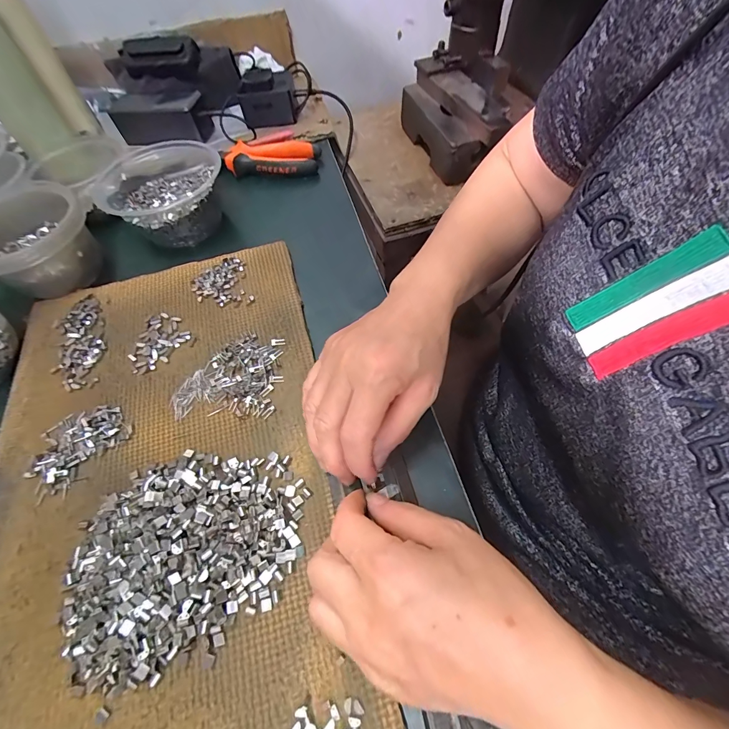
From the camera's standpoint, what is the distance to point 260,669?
0.670 feet

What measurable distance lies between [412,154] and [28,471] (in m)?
0.557

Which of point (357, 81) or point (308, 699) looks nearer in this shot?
point (308, 699)

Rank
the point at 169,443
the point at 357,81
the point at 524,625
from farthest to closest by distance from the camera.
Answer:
the point at 357,81 > the point at 169,443 > the point at 524,625

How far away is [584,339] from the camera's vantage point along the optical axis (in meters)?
0.191

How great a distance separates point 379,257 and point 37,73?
47.8 centimetres

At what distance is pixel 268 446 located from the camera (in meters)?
0.276

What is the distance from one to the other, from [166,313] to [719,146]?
398 mm

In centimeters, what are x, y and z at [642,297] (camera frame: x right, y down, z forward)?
(13.1, -3.2, 17.0)

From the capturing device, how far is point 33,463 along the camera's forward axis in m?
0.280

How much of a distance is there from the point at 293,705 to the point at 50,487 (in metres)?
0.229

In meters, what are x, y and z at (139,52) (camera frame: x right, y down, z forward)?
(-0.324, -0.450, 0.520)

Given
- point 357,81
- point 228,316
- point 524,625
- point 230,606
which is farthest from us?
point 357,81

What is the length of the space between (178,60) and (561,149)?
22.59 inches

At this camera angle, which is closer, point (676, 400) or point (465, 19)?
point (676, 400)

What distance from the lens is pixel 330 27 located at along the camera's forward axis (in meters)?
0.564

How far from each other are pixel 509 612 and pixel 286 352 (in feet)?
0.793

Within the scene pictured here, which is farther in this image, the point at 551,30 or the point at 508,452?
the point at 551,30

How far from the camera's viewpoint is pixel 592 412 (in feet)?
0.633

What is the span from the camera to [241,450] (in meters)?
0.276

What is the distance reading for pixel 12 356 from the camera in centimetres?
33.4

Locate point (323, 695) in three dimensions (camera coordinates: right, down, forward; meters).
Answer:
(-0.022, 0.180, 0.196)

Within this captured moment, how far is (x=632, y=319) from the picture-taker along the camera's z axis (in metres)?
0.173
